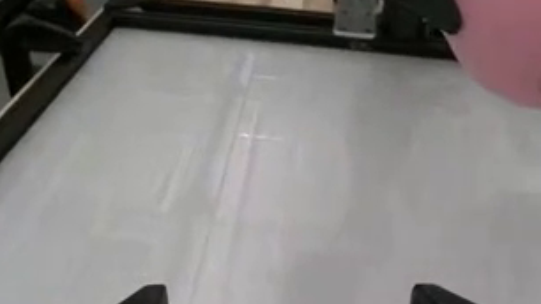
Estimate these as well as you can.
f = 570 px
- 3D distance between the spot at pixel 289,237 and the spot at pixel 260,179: 3.0 in.
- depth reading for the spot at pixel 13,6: 115.7 in.
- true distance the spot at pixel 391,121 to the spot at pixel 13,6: 111.7 in.
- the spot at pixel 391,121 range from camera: 23.7 in.
